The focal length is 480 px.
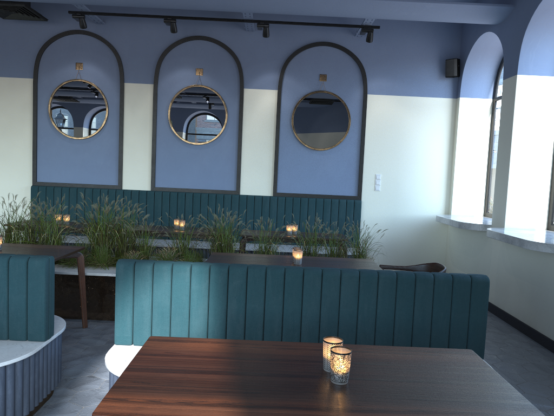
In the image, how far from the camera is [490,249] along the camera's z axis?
5674 millimetres

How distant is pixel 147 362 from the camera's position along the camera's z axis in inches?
73.0

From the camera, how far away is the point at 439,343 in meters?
2.84

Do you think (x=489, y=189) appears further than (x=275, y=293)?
Yes

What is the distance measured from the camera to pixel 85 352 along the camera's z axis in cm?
383

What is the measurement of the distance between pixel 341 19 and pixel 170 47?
2.48 meters

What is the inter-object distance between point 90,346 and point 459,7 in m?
5.14

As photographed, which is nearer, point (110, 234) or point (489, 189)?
point (110, 234)

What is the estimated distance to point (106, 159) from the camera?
6975 millimetres

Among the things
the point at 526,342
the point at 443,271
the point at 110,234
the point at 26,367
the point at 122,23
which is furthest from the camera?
the point at 122,23

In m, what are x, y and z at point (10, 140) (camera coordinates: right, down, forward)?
(-3.86, -0.98, 6.95)

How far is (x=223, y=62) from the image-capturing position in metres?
6.88

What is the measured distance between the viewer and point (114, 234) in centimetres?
507

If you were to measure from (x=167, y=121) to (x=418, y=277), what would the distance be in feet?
16.6

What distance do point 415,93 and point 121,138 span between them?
4.29m

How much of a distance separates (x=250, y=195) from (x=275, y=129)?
1.02 meters

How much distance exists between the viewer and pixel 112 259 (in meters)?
5.00

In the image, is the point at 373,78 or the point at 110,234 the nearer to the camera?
the point at 110,234

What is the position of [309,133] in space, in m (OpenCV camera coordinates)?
(0.47, -1.08, 6.96)

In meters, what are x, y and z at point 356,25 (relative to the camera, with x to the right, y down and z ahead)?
(1.05, -2.40, 6.33)

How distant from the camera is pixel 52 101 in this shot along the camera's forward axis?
689 cm

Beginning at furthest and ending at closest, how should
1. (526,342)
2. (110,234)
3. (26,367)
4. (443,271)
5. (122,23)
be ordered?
1. (122,23)
2. (110,234)
3. (526,342)
4. (443,271)
5. (26,367)

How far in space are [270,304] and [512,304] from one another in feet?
11.3
